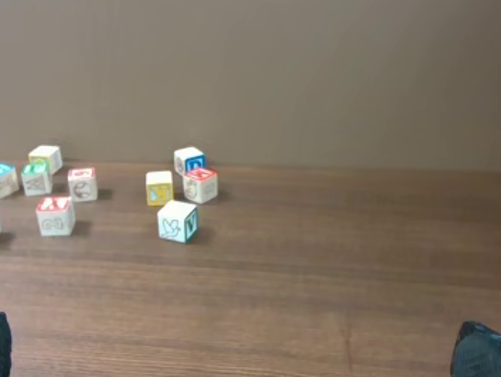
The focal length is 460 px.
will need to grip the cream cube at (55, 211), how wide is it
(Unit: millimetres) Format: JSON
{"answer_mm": 36}
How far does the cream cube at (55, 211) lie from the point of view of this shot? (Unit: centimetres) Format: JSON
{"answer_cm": 46.6}
